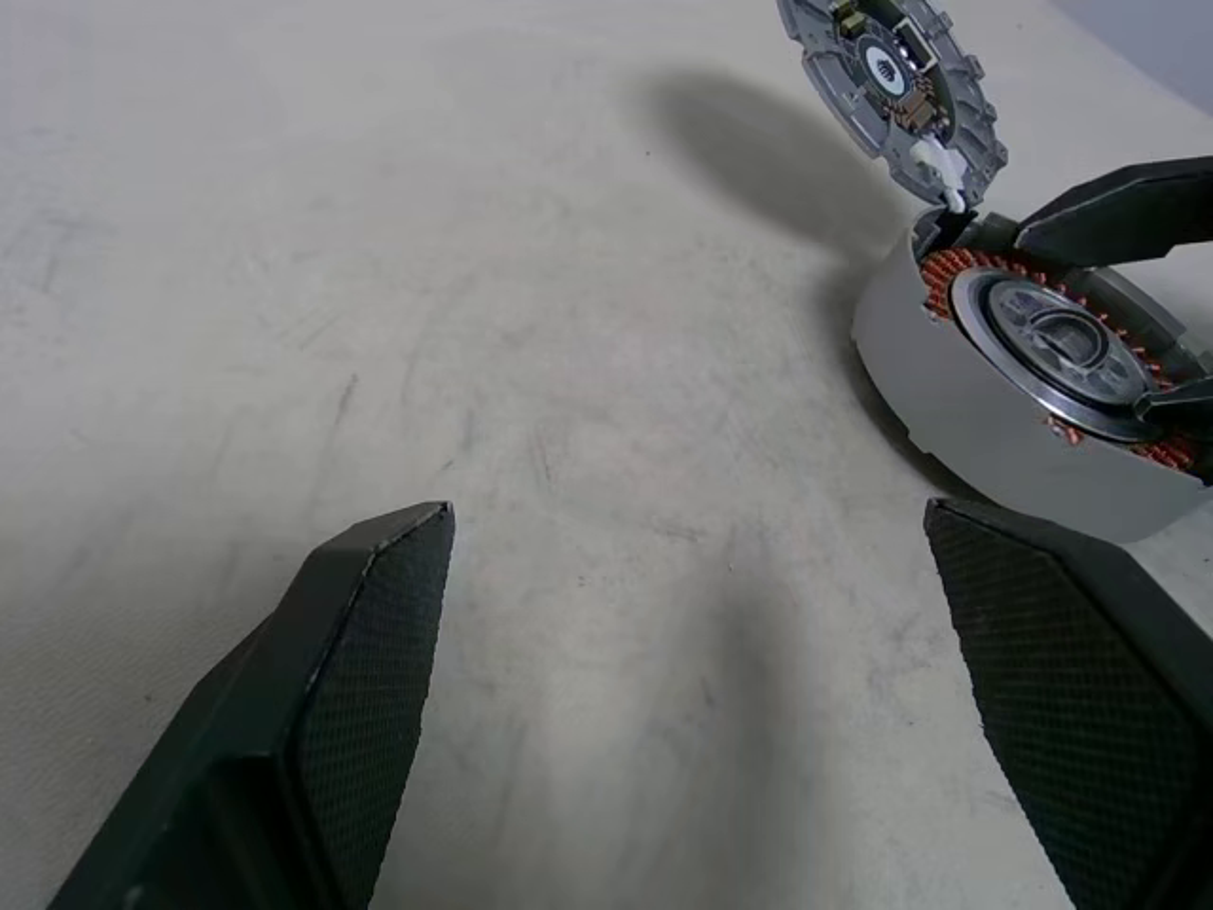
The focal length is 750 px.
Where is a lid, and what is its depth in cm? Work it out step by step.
Position in the image: (1143, 209)
Edges: (1109, 174), (1121, 262)
Apparent size = sqrt((1121 - 1109)^2 + (262 - 174)^2) = 89 px
Actual size ≈ 2.2 cm
Distance from the camera = focal length * actual size / apparent size = 750 * 2.2 / 89 = 18.5 cm
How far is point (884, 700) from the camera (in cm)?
11.9
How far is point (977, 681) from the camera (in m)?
0.090
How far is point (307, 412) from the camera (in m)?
0.122
